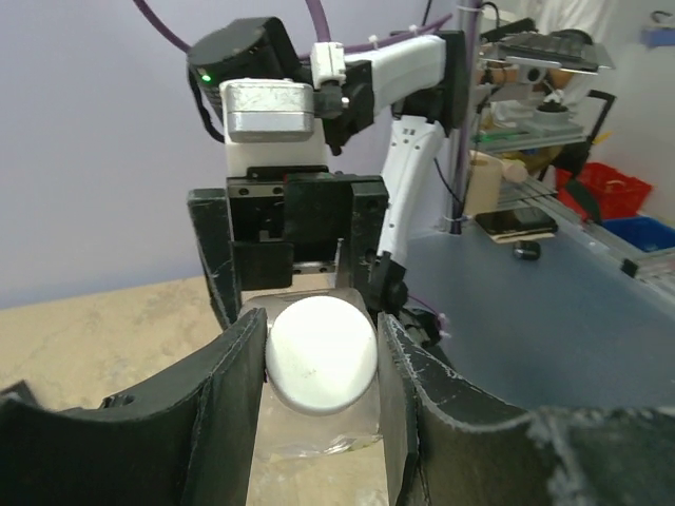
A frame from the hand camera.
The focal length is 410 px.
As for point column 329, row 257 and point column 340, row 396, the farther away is point column 329, row 257.
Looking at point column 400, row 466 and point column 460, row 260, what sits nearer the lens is point column 400, row 466.
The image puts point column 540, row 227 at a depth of 83.8 centimetres.
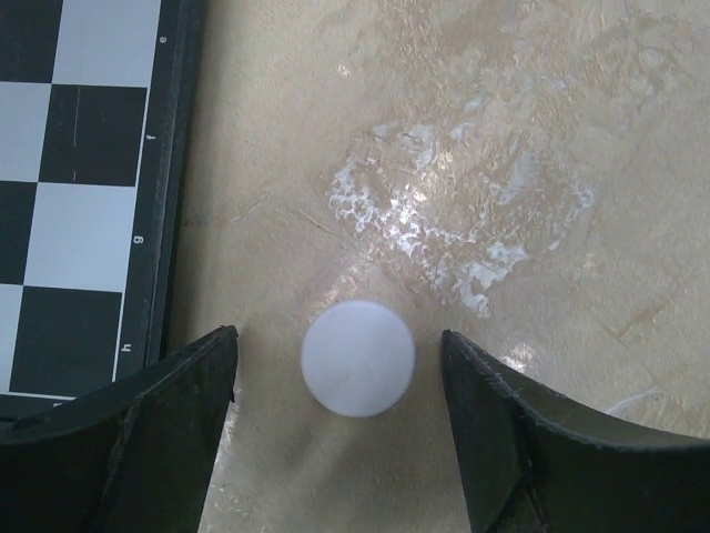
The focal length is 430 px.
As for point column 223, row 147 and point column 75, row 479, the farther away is point column 223, row 147.
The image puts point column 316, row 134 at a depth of 16.4 centimetres.
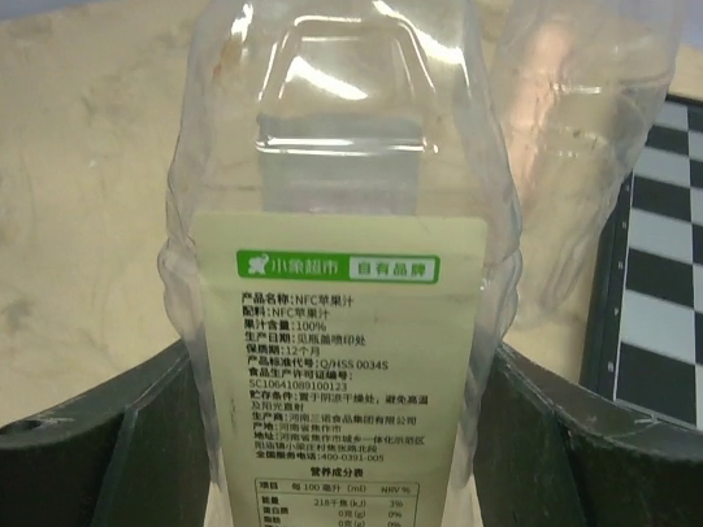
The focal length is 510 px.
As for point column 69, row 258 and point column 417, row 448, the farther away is point column 69, row 258.
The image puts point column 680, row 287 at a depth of 27.7 centimetres.
